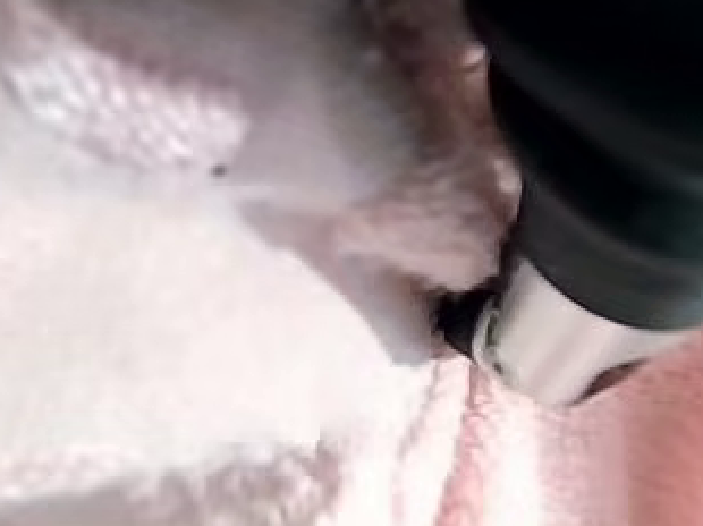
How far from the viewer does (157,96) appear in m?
0.096

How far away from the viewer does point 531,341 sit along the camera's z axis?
0.084 meters

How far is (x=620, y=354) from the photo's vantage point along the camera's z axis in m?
0.081

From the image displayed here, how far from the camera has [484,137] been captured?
0.299 ft

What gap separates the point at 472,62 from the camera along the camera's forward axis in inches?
3.49

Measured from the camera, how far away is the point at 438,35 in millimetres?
88

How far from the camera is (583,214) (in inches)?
2.90
